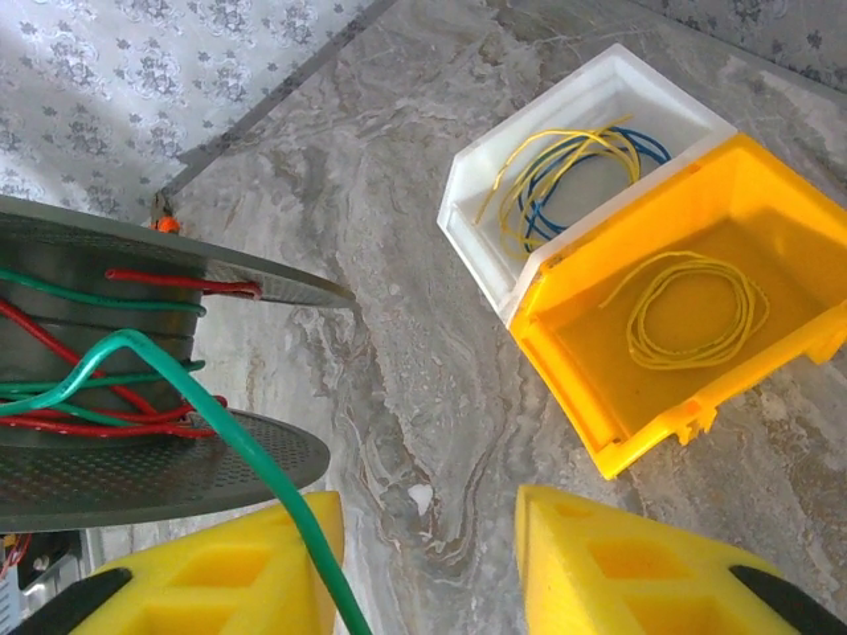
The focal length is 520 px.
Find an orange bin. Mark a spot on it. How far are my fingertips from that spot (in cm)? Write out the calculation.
Where the fingertips would meet: at (431, 513), depth ≈ 9.3 cm
Orange bin: at (739, 211), depth ≈ 33.8 cm
Forward = object depth − fingertip depth = 33.8 − 9.3 = 24.5 cm
Right of the fingertips ≈ 20.6 cm
Down from the fingertips ≈ -10.6 cm
Distance = √(forward² + right² + down²) = √(24.5² + 20.6² + (-10.6)²) = 33.7 cm
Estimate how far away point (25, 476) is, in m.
0.13
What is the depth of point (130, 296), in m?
0.17
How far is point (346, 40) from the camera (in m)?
0.68
